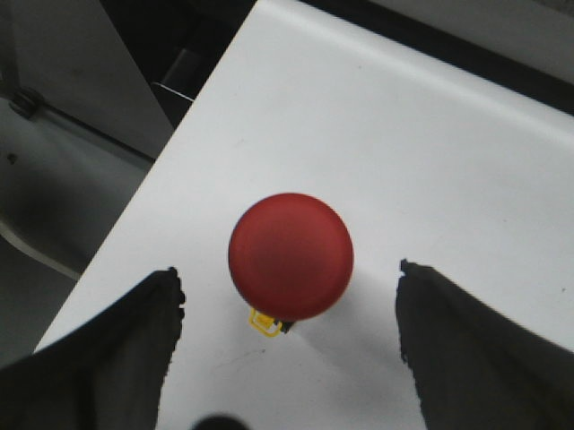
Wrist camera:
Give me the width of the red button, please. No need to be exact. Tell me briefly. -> The span of the red button from edge to edge is 0.04 meters.
